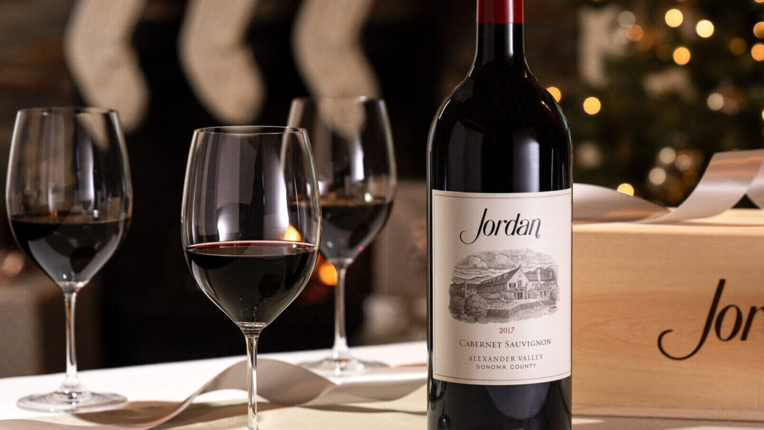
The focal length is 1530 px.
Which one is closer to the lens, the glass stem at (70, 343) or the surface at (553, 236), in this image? Going with the surface at (553, 236).
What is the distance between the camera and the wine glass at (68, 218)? It's about 113.3 cm away.
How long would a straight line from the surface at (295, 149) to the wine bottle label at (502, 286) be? approx 15.9 cm
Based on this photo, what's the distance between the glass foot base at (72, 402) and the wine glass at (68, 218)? They're about 13.8 cm apart.
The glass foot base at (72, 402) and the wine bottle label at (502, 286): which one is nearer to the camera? That would be the wine bottle label.
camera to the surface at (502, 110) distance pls Estimated at 99.6 cm.
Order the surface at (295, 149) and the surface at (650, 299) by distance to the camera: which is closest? The surface at (295, 149) is closest.
